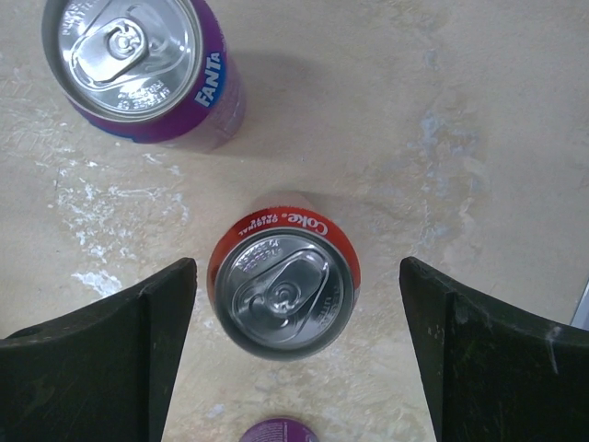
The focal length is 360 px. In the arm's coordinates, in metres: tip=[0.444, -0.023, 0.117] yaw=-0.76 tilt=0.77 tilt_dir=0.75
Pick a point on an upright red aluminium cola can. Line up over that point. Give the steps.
Upright red aluminium cola can: pixel (281, 293)
Spot straight below the gripper: (297, 264)
Offset right in the picture ≈ -0.007 m
Offset up in the picture ≈ -0.008 m
Picture right, in the arm's axes = (cos(yaw), sin(yaw)) = (cos(-0.76), sin(-0.76)) = (0.725, -0.689)
Picture up, in the arm's axes = (-sin(yaw), cos(yaw)) = (0.689, 0.725)
Move = offset right × picture right + offset up × picture up = -0.007 × (0.725, -0.689) + (-0.008) × (0.689, 0.725) = (-0.011, -0.001) m
New position = tip + move = (0.444, -0.023) + (-0.011, -0.001) = (0.433, -0.024) m
Distance to move = √((-0.011)² + (-0.001)²) = 0.011 m
Lined up before the move (within 0.02 m)? 0.011 < 0.02, so yes
